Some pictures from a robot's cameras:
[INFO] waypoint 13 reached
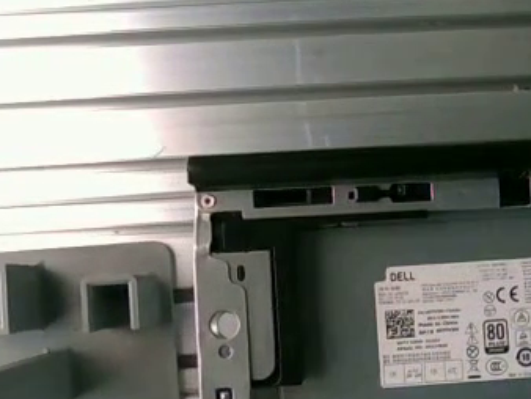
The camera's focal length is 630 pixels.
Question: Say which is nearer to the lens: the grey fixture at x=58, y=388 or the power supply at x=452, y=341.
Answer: The power supply.

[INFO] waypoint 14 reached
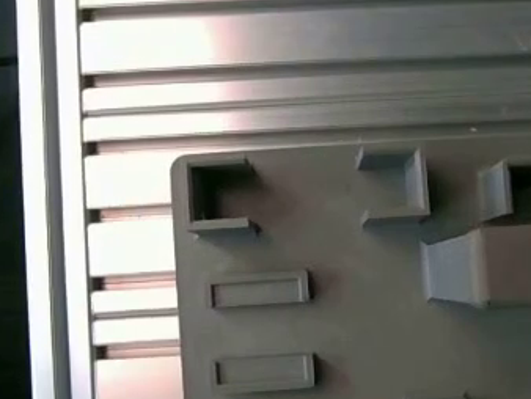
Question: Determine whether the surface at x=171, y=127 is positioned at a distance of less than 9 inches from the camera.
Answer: No.

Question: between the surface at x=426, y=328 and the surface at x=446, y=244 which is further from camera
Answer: The surface at x=426, y=328.

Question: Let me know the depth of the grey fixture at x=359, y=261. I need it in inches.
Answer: 13.9 inches.

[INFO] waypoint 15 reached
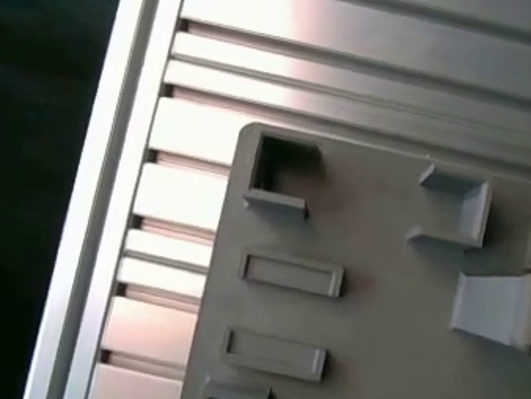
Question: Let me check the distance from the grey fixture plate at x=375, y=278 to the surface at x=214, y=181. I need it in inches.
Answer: 4.3 inches.

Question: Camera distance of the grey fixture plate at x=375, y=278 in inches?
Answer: 13.7 inches.

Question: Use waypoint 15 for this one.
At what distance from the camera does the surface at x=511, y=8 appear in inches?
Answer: 14.6 inches.

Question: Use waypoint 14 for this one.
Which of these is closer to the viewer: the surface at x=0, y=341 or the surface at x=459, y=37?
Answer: The surface at x=459, y=37.

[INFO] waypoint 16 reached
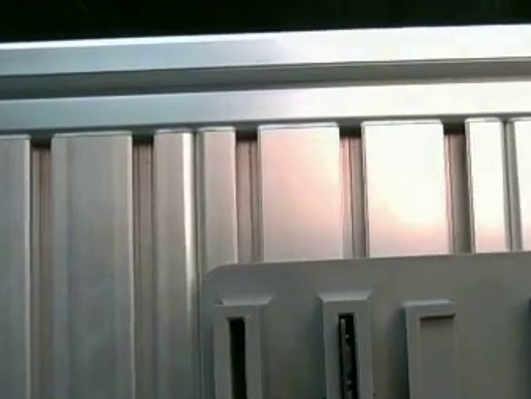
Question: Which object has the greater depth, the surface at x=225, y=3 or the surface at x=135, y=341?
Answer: The surface at x=225, y=3.

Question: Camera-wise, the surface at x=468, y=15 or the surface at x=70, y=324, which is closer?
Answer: The surface at x=70, y=324.

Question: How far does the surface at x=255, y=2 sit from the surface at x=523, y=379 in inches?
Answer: 39.7 inches.

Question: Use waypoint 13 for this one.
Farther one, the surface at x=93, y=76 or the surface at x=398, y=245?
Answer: The surface at x=93, y=76.

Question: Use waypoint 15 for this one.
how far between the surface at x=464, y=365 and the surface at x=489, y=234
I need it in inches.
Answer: 3.0 inches.

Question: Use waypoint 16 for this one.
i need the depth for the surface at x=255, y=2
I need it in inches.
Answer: 44.4 inches.

